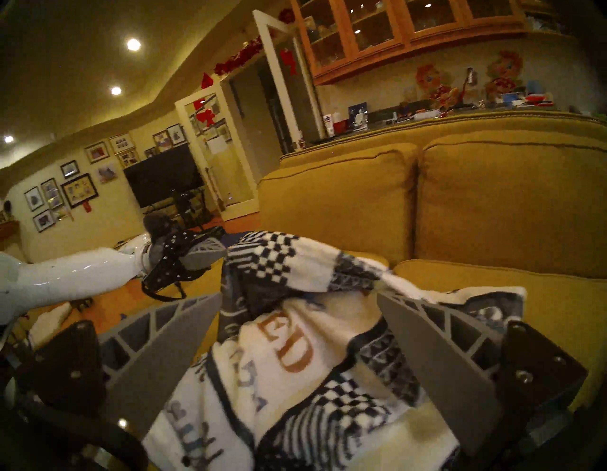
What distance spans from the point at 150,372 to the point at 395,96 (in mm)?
2361

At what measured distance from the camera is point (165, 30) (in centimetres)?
242.2

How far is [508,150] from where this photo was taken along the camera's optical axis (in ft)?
1.37

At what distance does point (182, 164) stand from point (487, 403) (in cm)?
470.1

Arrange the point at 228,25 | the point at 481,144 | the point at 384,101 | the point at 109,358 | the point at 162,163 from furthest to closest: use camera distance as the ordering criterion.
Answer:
the point at 162,163, the point at 228,25, the point at 384,101, the point at 481,144, the point at 109,358

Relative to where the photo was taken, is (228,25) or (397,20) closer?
(397,20)

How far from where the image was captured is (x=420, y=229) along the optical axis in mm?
581

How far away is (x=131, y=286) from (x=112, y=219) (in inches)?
90.16

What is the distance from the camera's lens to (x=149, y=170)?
160.04 inches

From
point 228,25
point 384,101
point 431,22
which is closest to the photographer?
point 431,22

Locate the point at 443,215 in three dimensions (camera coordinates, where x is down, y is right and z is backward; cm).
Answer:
(-4.1, 34.1, -52.0)

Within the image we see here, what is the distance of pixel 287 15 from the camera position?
198.1 centimetres

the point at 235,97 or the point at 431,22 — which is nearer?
the point at 431,22

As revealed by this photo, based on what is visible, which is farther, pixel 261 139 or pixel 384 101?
pixel 261 139

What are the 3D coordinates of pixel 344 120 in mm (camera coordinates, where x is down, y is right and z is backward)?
(-1060, 428, -2113)

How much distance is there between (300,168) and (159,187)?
13.946ft

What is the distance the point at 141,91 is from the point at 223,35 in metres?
2.35

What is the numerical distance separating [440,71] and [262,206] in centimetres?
180.1

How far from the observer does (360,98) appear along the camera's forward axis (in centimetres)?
206.5

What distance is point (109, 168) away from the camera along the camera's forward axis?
400.5 cm

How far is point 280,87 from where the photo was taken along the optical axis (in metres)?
1.78

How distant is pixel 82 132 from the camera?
337.0cm

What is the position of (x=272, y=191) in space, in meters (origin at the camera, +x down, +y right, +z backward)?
(-0.164, -0.105, -0.917)
